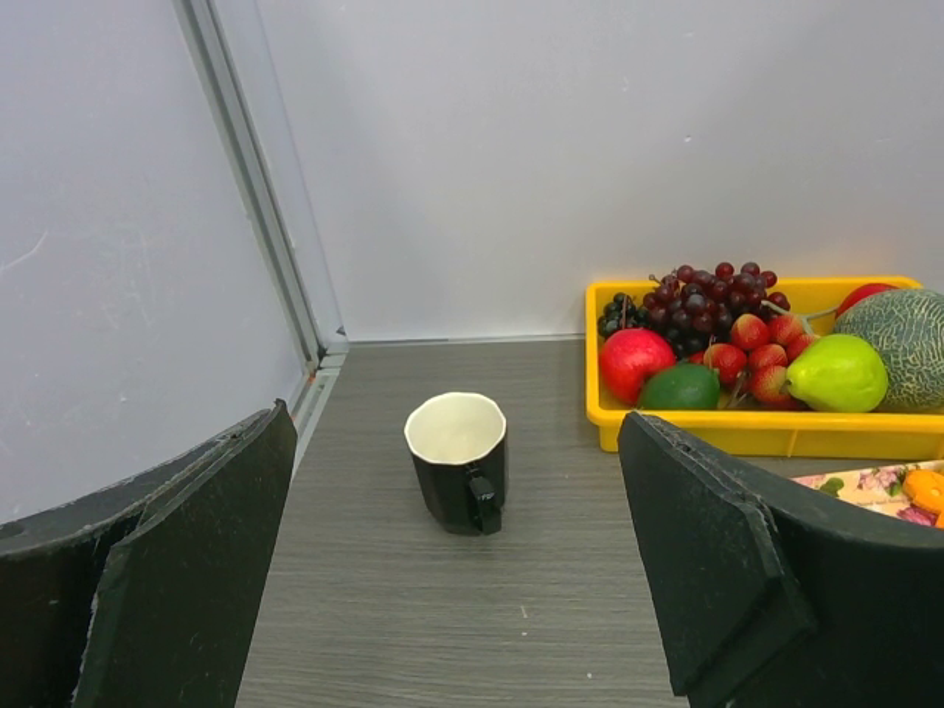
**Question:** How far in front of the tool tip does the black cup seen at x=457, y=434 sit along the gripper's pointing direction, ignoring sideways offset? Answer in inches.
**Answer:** I'd say 7.7 inches.

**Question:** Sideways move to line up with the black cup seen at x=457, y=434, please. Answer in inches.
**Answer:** Close to 0.3 inches left.

